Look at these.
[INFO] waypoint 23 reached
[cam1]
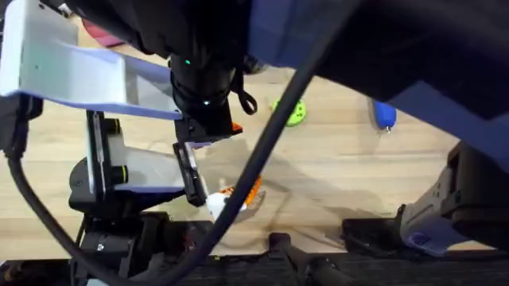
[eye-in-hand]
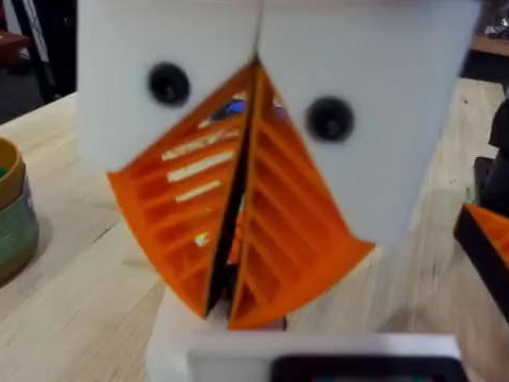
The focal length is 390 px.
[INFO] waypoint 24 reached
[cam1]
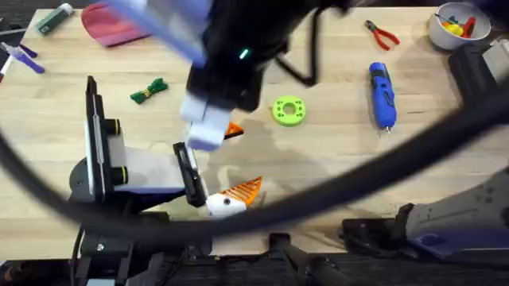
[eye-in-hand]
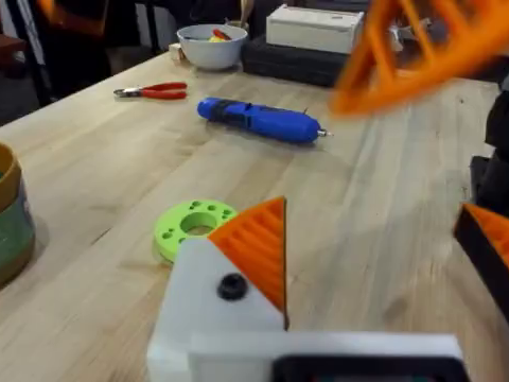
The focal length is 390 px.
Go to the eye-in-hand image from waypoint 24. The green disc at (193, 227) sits 42.4 cm from the camera.
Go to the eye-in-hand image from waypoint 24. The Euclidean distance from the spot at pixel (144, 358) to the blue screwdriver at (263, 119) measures 37.9 cm.
